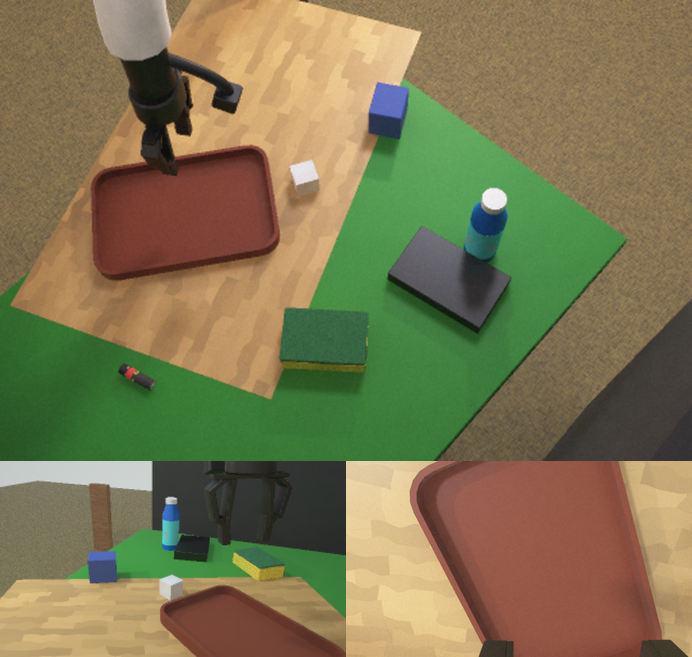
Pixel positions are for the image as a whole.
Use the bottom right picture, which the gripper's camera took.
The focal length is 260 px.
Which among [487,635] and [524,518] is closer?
[524,518]

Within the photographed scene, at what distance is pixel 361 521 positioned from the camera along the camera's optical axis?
0.241 m

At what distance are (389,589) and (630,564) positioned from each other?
0.805ft

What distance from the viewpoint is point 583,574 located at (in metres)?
0.260

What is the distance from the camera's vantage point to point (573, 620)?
276mm

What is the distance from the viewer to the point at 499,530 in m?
0.244

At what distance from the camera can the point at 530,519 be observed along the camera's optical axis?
9.50 inches

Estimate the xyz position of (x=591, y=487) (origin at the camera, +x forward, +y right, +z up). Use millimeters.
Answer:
(234, 65, 65)

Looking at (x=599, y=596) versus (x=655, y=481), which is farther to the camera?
(x=599, y=596)

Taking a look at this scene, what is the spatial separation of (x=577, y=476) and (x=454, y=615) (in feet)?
0.611

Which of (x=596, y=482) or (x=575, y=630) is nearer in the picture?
(x=596, y=482)

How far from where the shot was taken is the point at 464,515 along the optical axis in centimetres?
23.9

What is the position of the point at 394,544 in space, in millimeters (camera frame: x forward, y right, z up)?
(249, -120, 14)

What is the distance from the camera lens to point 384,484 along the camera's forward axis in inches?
9.12

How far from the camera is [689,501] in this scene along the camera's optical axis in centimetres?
24.3

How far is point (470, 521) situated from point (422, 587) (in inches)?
3.42
